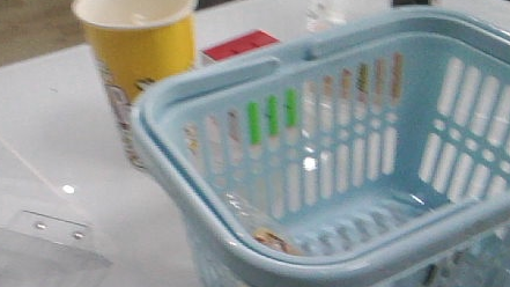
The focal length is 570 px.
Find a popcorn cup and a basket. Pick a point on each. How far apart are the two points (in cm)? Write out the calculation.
Popcorn cup: at (156, 45), depth ≈ 54.2 cm
Basket: at (371, 176), depth ≈ 57.9 cm
Gap across the image ≈ 24.7 cm
Depth gap = 57.9 - 54.2 = 3.7 cm
Distance = sqrt(gap across the image^2 + depth gap^2) = sqrt(24.7^2 + 3.7^2) = 25.0 cm
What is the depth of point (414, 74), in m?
0.522
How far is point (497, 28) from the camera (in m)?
0.462
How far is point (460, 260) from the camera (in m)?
0.375
